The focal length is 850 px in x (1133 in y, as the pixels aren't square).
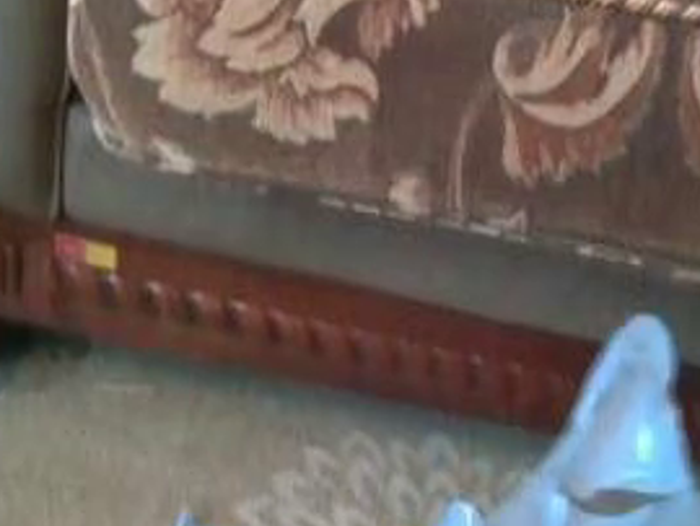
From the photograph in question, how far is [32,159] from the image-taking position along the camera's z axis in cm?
78.4

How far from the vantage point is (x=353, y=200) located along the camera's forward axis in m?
0.703

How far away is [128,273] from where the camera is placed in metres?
0.815

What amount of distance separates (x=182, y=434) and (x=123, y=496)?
93mm

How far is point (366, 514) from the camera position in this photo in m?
0.849

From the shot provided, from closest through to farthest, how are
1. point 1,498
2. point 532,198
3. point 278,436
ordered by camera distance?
point 532,198 < point 1,498 < point 278,436

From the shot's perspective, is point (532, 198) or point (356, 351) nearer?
point (532, 198)

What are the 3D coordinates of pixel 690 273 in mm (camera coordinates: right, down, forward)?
(294, 6, 705)

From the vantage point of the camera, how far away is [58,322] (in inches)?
32.83

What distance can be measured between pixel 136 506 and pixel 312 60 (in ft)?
1.201

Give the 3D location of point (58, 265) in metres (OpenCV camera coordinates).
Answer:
(-0.269, 0.003, 0.815)

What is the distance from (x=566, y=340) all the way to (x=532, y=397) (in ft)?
0.182

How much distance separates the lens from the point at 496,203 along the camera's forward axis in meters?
0.691

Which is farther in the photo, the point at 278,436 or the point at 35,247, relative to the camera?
the point at 278,436

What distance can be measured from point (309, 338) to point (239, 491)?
0.446 ft

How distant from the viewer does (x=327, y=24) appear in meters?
0.660

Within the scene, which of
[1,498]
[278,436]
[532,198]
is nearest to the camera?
[532,198]

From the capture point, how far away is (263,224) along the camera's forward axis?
798 mm

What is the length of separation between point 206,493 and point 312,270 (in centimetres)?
19.4

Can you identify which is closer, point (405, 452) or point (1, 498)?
point (1, 498)

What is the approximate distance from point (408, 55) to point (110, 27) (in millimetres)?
228

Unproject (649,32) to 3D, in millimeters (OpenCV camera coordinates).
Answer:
(238, -138, 658)

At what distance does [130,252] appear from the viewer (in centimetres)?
81.2
